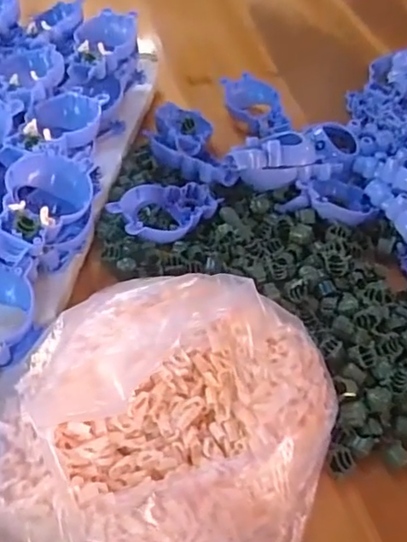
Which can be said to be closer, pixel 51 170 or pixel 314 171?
pixel 51 170

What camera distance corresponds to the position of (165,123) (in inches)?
21.10

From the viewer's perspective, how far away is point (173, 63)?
2.317ft

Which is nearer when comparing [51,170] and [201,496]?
[201,496]

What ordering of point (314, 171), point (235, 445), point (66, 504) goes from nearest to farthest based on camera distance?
point (66, 504), point (235, 445), point (314, 171)

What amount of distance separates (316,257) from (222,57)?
0.374m

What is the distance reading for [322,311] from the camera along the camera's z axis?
431mm

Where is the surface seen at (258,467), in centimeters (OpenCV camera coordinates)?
(3.2, 11.6, 32.1)

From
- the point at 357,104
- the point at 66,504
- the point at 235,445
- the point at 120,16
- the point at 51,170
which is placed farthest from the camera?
the point at 357,104

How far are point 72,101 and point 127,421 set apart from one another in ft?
0.911

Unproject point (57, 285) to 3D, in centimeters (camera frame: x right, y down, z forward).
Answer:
(-11.2, 1.1, 41.9)

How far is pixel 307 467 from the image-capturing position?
13.02 inches

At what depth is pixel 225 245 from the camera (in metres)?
0.463

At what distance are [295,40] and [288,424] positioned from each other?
61.6 cm

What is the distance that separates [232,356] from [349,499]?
0.388ft

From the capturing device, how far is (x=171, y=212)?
481 mm

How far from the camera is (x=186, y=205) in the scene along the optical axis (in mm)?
489

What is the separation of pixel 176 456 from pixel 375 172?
0.329m

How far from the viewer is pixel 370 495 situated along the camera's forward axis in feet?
1.160

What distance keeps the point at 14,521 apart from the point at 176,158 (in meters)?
0.334

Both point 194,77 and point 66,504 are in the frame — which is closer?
point 66,504

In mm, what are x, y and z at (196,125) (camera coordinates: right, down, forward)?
(-7, -152, 578)

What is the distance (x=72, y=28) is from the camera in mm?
552
